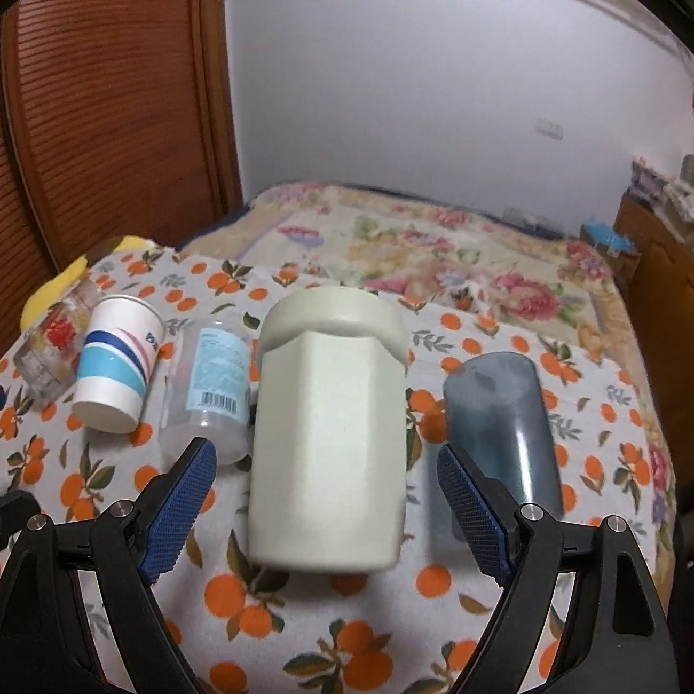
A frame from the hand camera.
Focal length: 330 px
From this photo, how wide is the pale cup near [330, 427]? Answer in a sentence.
The real-world width of the pale cup near [330, 427] is close to 0.069m.
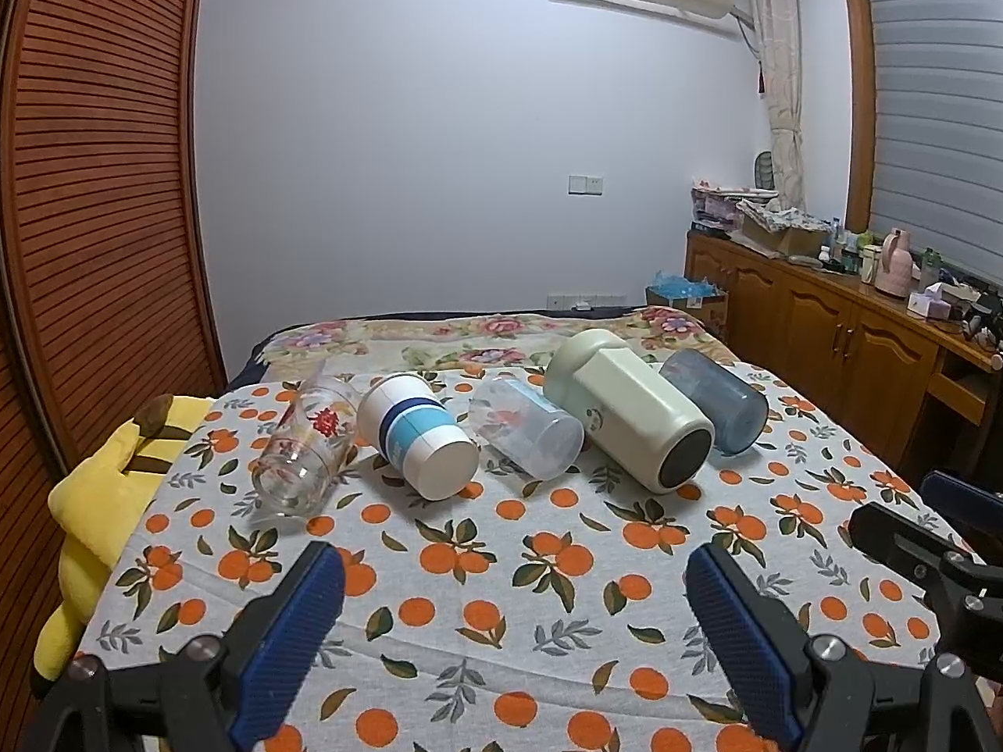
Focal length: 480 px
From this photo, how wide is the large pale green cup near [628, 418]? Answer in a sentence.
The real-world width of the large pale green cup near [628, 418] is close to 0.075m.
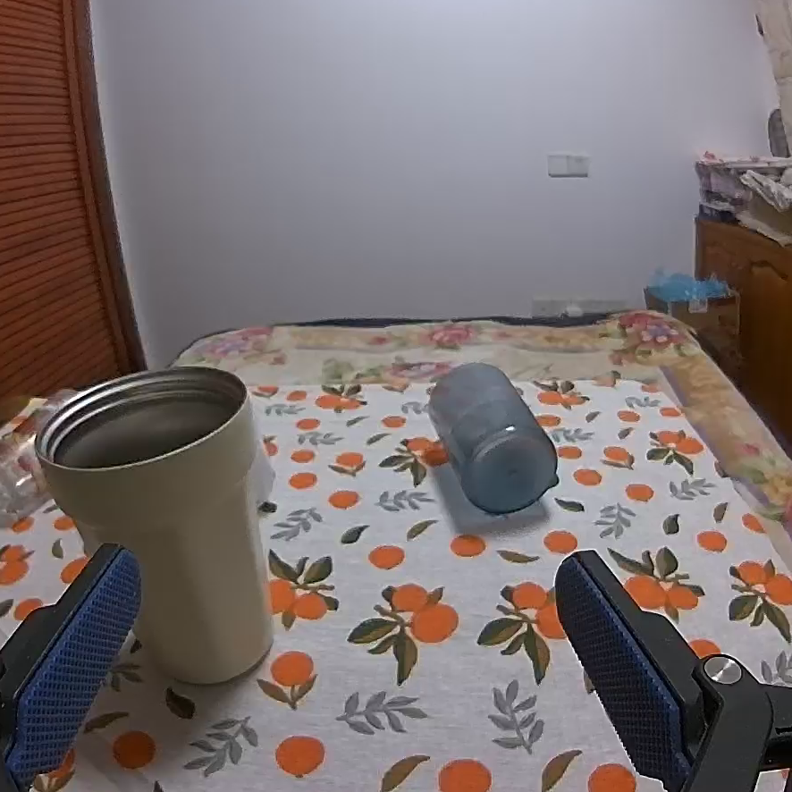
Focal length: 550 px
From this photo, how wide is the blue-tinted translucent tumbler near [492, 435]? Answer in a sentence.
The real-world width of the blue-tinted translucent tumbler near [492, 435] is close to 0.060m.
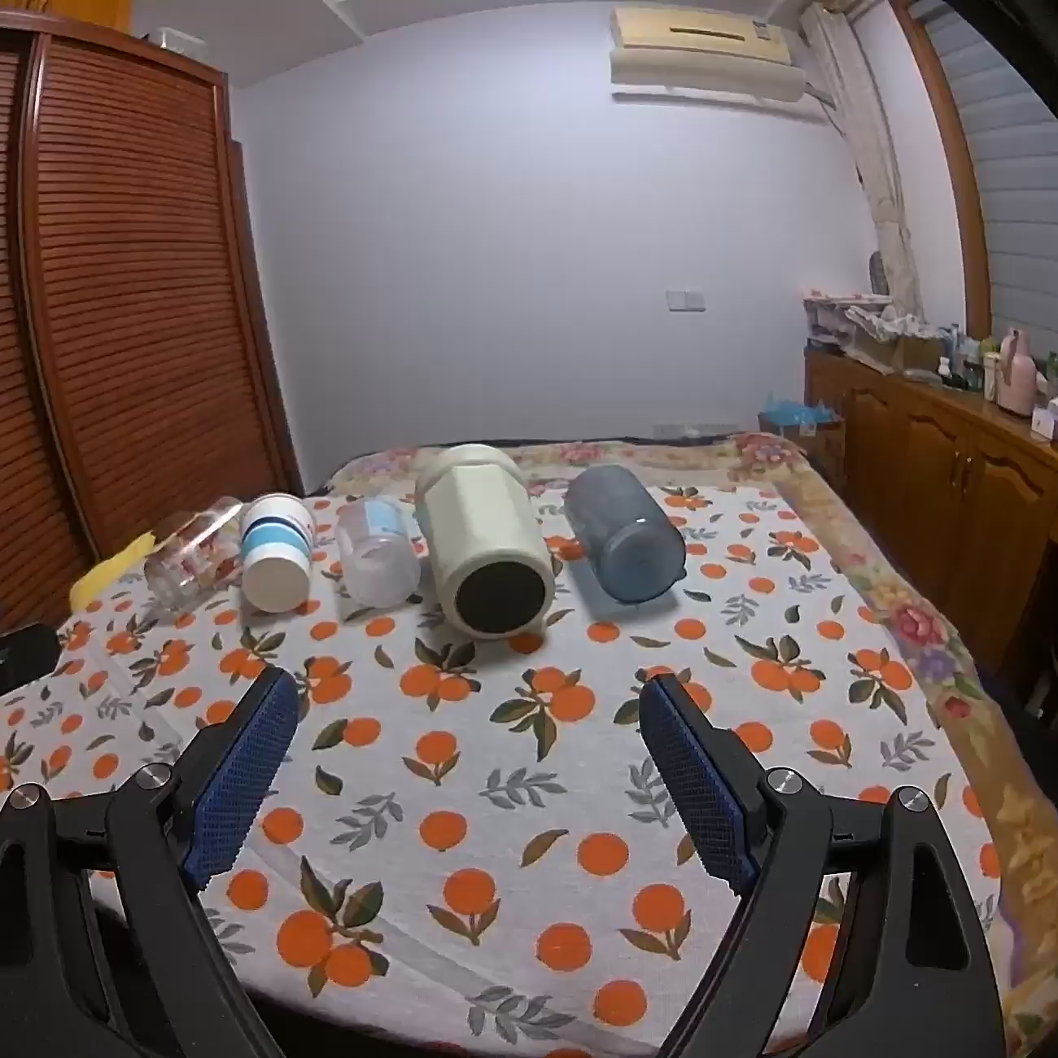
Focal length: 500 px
From this photo, how wide is the grey-blue cup near [624, 534]? Answer in a sentence.
The real-world width of the grey-blue cup near [624, 534] is close to 0.059m.
